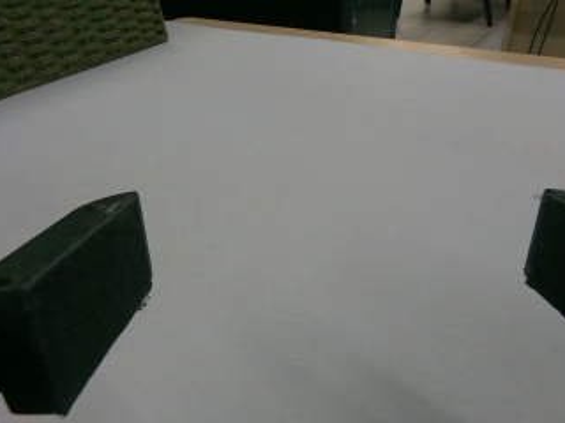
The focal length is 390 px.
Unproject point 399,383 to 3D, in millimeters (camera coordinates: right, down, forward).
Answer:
(40, 59, 128)

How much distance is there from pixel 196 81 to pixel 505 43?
4.380 feet

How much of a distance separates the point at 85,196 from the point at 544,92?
34.8 centimetres

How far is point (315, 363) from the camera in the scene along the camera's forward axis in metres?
0.138

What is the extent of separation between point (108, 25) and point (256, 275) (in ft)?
1.358

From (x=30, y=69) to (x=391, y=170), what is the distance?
38.9 centimetres

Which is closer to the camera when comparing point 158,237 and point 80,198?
point 158,237

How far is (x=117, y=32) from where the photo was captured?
0.464 metres

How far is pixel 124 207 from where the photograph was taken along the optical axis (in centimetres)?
7.9

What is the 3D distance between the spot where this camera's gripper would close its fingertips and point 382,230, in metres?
0.084

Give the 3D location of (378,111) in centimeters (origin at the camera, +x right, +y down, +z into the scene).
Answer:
(7.6, -7.9, 29.8)

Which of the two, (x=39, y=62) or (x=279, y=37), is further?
(x=279, y=37)

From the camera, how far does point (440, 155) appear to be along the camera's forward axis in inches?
9.34

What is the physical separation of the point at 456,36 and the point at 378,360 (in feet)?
9.965

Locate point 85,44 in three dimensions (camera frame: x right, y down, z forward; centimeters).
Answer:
(-21.8, -18.6, 44.2)

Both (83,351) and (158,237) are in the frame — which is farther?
(158,237)

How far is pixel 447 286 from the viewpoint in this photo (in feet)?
0.514

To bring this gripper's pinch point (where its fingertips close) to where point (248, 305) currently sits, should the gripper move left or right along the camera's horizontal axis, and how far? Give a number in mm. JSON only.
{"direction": "left", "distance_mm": 31}

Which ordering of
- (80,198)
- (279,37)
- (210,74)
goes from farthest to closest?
(279,37) → (210,74) → (80,198)

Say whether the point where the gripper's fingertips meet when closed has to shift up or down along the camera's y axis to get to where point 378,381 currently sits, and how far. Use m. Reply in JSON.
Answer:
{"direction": "down", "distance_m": 0.052}

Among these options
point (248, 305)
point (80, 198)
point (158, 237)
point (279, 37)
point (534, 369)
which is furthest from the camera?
point (279, 37)

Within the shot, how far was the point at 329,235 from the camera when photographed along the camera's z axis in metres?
0.192

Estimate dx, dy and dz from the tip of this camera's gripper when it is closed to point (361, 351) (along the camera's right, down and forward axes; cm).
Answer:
(1.2, 4.5, 2.8)

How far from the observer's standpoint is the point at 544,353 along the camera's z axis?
130 mm

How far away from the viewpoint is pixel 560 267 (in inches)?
3.05

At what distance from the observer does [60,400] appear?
61 millimetres

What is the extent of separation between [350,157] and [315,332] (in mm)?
133
